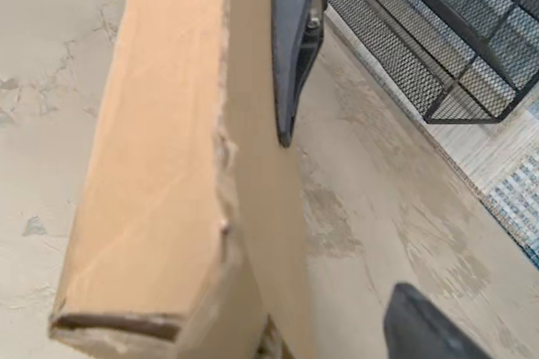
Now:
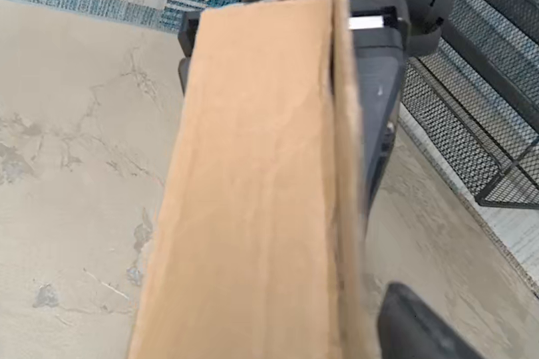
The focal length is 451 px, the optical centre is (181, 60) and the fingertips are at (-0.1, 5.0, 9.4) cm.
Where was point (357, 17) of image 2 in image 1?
out of view
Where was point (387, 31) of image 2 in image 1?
out of view
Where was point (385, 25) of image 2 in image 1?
out of view
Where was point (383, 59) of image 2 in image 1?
out of view
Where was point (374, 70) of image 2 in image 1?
out of view
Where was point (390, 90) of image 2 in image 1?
out of view
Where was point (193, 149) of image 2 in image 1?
[131, 52]
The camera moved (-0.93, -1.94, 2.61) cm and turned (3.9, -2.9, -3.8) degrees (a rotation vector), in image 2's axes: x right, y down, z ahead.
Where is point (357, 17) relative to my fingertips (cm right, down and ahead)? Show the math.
In image 1: out of view, so can't triangulate
Estimated depth: about 19.2 cm
Right of the camera = (x - centre x) * depth / focal length = (357 - 181) * 19.2 / 451 = 7.5 cm
Down from the camera = (y - centre y) * depth / focal length = (17 - 60) * 19.2 / 451 = -1.8 cm
From the fingertips = (right, down, depth) - fingertips = (7.5, -1.8, 19.2) - (-0.1, 5.0, 9.4) = (7.6, -6.8, 9.8) cm
Between the fingers? no
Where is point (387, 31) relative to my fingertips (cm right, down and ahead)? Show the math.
In image 1: out of view, so can't triangulate
Estimated depth: about 18.3 cm
Right of the camera = (x - centre x) * depth / focal length = (387 - 181) * 18.3 / 451 = 8.4 cm
Down from the camera = (y - centre y) * depth / focal length = (31 - 60) * 18.3 / 451 = -1.2 cm
From the fingertips = (right, down, depth) - fingertips = (8.4, -1.2, 18.3) - (-0.1, 5.0, 9.4) = (8.5, -6.2, 8.9) cm
Between the fingers? no
